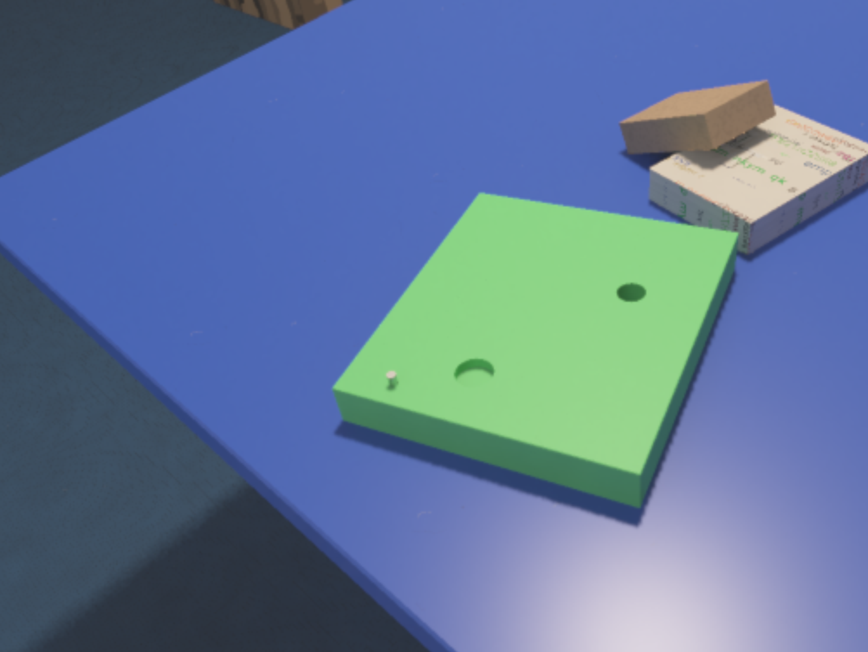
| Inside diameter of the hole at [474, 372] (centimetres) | 2.5 |
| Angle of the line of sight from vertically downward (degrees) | 49 |
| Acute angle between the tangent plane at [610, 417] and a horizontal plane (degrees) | 0 |
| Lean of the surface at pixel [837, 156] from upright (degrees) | 90 |
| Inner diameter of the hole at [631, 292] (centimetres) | 1.9 |
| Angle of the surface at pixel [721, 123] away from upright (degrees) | 25 |
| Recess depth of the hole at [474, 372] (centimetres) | 0.7 |
